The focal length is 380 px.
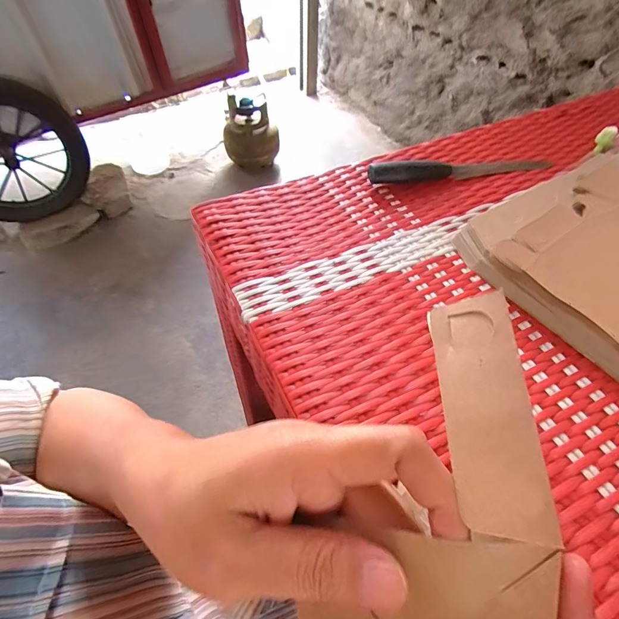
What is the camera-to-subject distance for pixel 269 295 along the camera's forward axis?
0.363 metres

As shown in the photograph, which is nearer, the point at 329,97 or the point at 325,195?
the point at 325,195

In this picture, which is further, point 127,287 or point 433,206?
point 127,287

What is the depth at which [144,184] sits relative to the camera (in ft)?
5.325

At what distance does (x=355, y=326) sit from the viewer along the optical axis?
0.344 metres

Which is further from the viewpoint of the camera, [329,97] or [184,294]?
[329,97]

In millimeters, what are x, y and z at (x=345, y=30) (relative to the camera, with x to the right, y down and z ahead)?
(191, -1478, 2014)

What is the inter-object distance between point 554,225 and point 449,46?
1495 mm

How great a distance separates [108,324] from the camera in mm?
1272

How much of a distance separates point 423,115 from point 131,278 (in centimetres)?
144.2

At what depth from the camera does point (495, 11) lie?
4.332 feet

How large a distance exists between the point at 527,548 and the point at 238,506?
0.298 feet

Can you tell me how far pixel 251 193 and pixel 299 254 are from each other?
0.377ft

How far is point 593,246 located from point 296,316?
30.0 cm

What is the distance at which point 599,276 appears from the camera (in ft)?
1.145

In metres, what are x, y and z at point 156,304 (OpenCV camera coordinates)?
(-0.516, -0.017, 1.278)

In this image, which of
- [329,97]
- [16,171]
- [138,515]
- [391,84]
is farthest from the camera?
[329,97]

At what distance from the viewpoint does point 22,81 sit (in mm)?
1135

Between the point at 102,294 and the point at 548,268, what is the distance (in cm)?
134.1

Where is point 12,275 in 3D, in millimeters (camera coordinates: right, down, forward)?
(-1032, -119, 1322)

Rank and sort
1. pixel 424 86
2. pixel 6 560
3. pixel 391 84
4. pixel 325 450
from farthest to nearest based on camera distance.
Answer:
pixel 391 84 > pixel 424 86 > pixel 6 560 > pixel 325 450

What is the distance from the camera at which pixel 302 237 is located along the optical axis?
0.414m

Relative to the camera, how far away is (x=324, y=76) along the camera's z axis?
2286 millimetres
